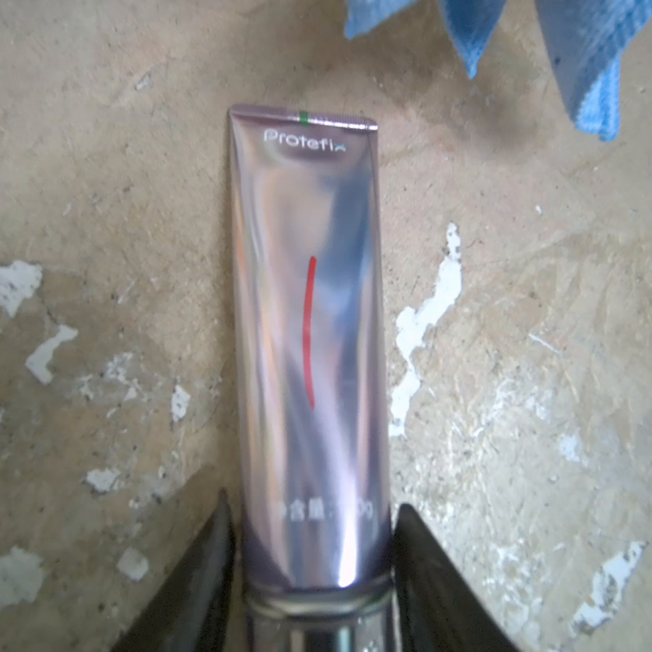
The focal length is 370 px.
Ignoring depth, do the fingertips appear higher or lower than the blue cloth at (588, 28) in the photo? lower
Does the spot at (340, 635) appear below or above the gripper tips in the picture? below
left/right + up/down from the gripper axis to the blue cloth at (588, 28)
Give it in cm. right 7.5 centimetres; up 11.0 centimetres
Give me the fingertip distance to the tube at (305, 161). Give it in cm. 10.1 centimetres
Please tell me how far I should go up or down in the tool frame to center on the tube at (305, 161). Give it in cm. up 7.8 centimetres
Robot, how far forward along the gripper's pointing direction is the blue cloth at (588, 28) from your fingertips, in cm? 6.2 centimetres
